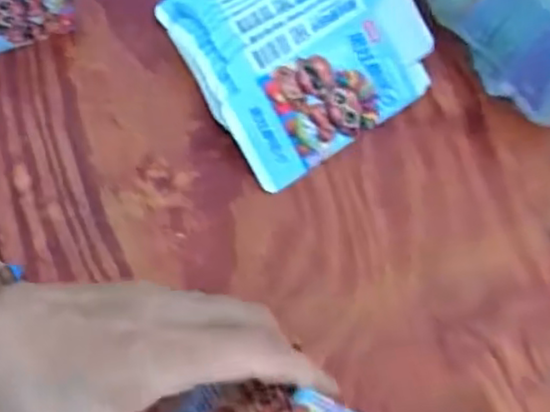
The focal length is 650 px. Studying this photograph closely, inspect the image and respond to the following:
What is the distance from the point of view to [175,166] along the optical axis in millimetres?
398

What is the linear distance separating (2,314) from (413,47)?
30.2cm

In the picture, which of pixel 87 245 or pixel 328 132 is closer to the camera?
pixel 87 245

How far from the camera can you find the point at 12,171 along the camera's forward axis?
14.69 inches

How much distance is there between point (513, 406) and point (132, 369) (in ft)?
0.752

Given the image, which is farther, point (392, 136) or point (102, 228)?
point (392, 136)

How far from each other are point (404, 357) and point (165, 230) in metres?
0.147

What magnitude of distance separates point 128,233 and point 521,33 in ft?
0.820

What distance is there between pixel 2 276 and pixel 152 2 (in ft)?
0.738

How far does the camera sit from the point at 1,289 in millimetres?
278

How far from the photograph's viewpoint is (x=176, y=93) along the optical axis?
407 millimetres

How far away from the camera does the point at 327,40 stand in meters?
0.405

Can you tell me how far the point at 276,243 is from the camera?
1.292 ft

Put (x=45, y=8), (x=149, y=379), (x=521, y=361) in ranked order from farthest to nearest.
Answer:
(x=521, y=361) > (x=45, y=8) > (x=149, y=379)

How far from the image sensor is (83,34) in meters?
0.411

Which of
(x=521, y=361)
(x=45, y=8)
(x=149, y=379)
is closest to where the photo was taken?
(x=149, y=379)

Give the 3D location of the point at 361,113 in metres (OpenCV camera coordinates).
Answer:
(0.051, -0.059, 0.422)

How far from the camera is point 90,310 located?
272 mm

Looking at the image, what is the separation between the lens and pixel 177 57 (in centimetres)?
41.3

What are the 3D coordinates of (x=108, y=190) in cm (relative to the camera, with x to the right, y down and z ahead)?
(-10.0, -0.9, 38.6)

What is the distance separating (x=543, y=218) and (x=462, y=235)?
5.2 cm

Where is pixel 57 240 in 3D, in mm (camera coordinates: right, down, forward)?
(-126, 21, 370)
